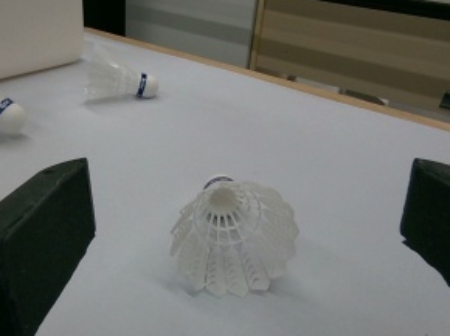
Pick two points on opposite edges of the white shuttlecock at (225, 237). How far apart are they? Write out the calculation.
Actual span ≈ 6.2 cm
Edges: (174, 226), (293, 252)
Span in the image = √((293 - 174)² + (252 - 226)²) = 122 px
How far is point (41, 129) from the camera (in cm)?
30.2
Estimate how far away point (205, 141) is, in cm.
31.0
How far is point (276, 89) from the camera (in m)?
0.459
